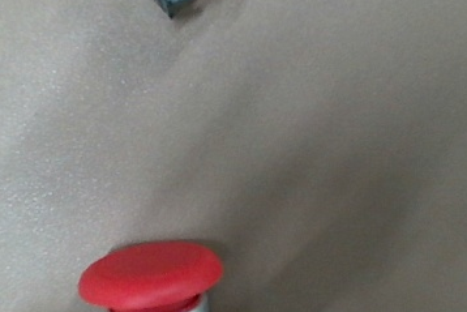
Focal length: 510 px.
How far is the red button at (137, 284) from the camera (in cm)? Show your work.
Actual span ≈ 3.9 cm
Endpoints: (82, 298), (221, 264)
Span in pixels = √((221 - 82)² + (298 - 264)²) = 143 px
Distance = focal length · actual span / span in pixels = 510 · 3.9 / 143 = 13.9 cm
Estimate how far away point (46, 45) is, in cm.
15.0
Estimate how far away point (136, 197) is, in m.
0.154
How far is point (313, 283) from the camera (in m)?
0.159
